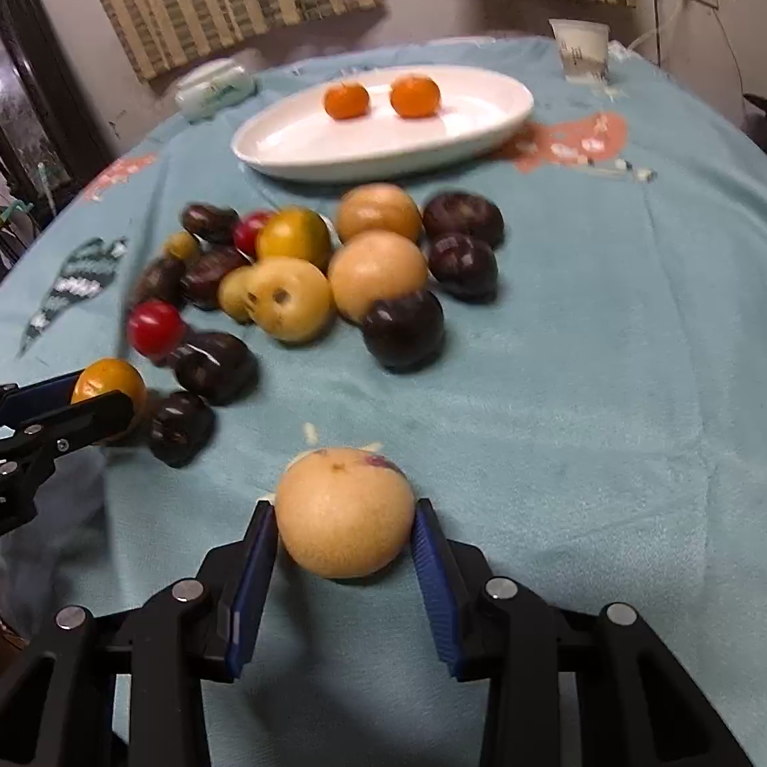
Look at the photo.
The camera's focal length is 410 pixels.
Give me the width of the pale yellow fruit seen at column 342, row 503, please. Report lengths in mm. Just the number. 38
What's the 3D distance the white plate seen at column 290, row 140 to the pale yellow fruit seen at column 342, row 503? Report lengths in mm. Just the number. 357
